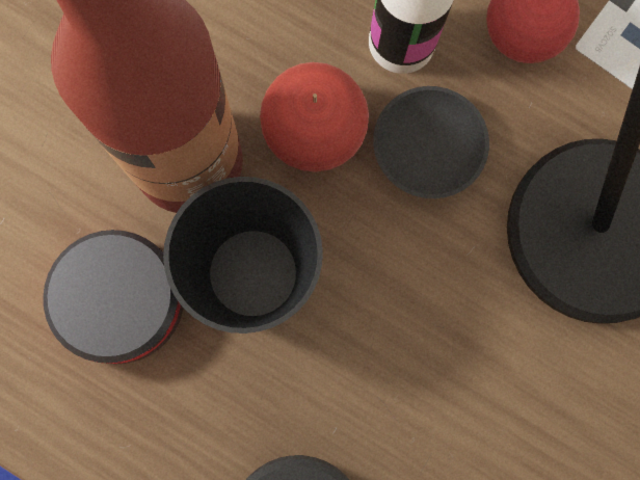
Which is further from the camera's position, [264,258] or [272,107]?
[264,258]

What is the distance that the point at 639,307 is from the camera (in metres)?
0.548

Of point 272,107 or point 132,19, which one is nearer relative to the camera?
point 132,19

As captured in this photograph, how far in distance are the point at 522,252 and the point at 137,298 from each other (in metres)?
0.253

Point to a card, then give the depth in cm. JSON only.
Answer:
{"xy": [636, 25], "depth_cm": 60.0}

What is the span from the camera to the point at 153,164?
0.443 m

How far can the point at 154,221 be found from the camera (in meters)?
0.572

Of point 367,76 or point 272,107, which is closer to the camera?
point 272,107

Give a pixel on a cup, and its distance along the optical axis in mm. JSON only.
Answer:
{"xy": [242, 255], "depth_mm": 565}

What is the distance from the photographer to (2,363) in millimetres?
554

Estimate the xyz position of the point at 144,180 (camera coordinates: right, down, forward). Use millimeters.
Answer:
(-101, -35, 484)

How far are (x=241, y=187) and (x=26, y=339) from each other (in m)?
0.188

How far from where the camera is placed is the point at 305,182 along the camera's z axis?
0.578 meters

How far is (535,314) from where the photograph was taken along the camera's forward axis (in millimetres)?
565

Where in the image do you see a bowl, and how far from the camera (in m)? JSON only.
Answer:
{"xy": [431, 141], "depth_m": 0.580}

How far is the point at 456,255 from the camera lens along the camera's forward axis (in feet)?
1.872

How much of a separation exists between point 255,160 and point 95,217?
0.380ft

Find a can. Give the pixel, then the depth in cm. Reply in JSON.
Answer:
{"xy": [110, 298], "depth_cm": 52.7}

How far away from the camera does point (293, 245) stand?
1.797 feet

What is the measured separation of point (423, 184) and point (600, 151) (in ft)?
0.403

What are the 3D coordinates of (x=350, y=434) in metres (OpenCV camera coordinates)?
(0.020, 0.129, 0.549)
